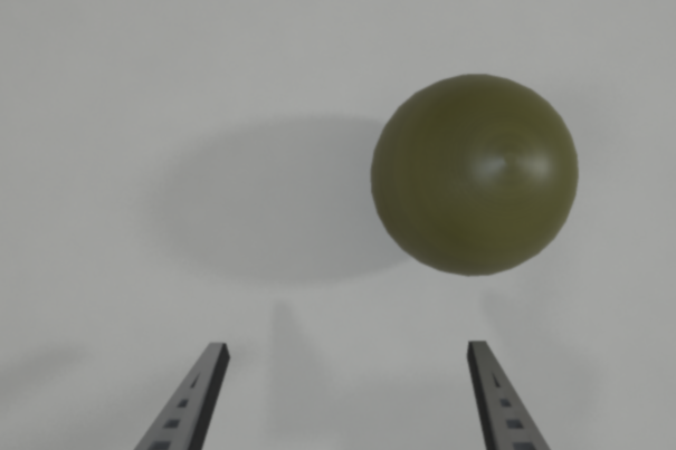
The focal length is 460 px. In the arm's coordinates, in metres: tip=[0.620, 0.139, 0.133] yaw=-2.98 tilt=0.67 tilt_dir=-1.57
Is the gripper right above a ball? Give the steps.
Ball: pixel (474, 174)
Spot straight below the gripper: (340, 324)
Offset right in the image ~ 0.033 m
Offset up in the image ~ 0.049 m
Image right, in the arm's axes = (cos(yaw), sin(yaw)) = (cos(-2.98), sin(-2.98)) = (-0.987, -0.161)
Image up, in the arm's axes = (-sin(yaw), cos(yaw)) = (0.161, -0.987)
Move = offset right * image right + offset up * image up = 0.033 * (-0.987, -0.161) + 0.049 * (0.161, -0.987) = (-0.025, -0.054) m
Target = tip + move = (0.620, 0.139) + (-0.025, -0.054) = (0.595, 0.085) m
Distance to move = sqrt((-0.025)**2 + (-0.054)**2) = 0.060 m
Lined up (within 0.02 m)? 0.060 >= 0.02, so no
